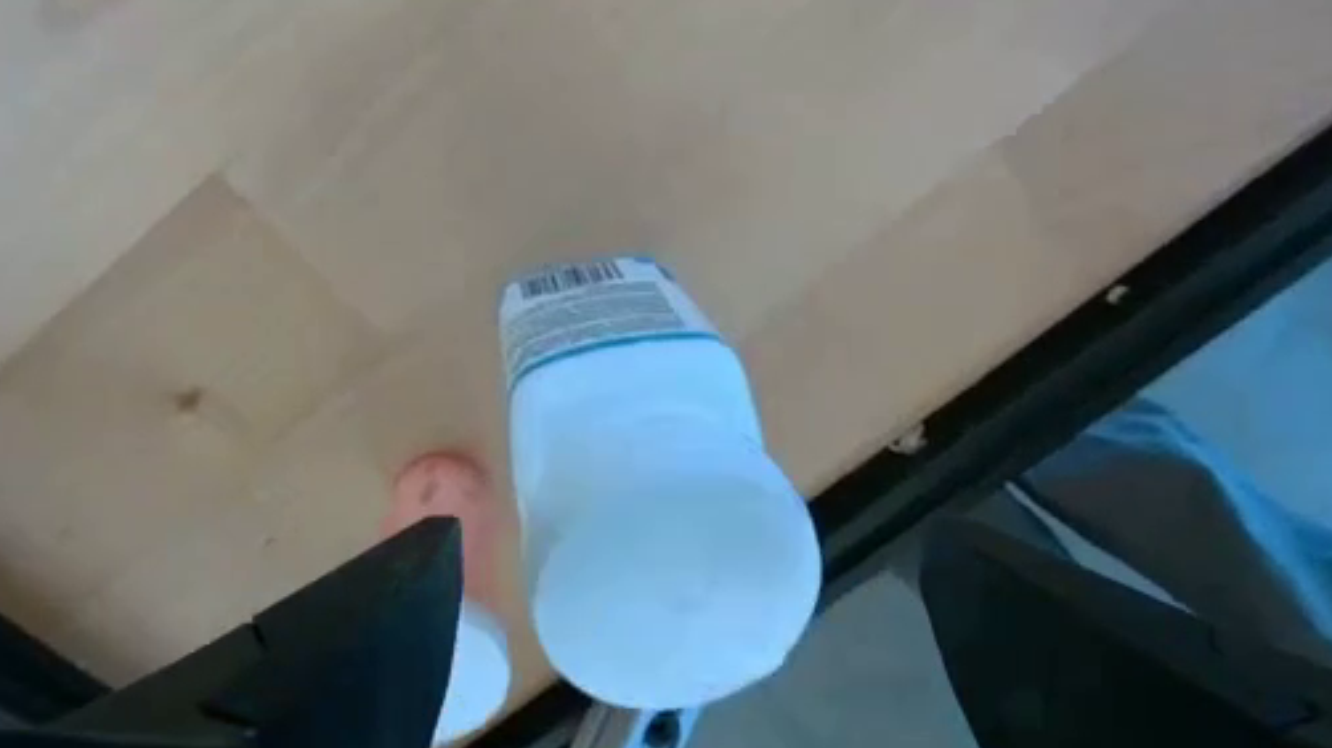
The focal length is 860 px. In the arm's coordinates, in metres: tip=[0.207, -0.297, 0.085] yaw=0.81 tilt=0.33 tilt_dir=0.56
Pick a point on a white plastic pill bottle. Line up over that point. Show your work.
White plastic pill bottle: at (646, 497)
Going straight down, the gripper lands at: (676, 558)
Error right in the picture ≈ -0.003 m
Error up in the picture ≈ 0.007 m
Picture right, in the arm's axes = (cos(yaw), sin(yaw)) = (cos(0.81), sin(0.81)) = (0.689, 0.724)
Picture up, in the arm's axes = (-sin(yaw), cos(yaw)) = (-0.724, 0.689)
Move = error right × picture right + error up × picture up = -0.003 × (0.689, 0.724) + 0.007 × (-0.724, 0.689) = (-0.007, 0.003) m
Target = tip + move = (0.207, -0.297) + (-0.007, 0.003) = (0.200, -0.294) m
Length of the move = √((-0.007)² + 0.003²) = 0.008 m
Lined up before the move (within 0.02 m)? 0.008 < 0.02, so yes
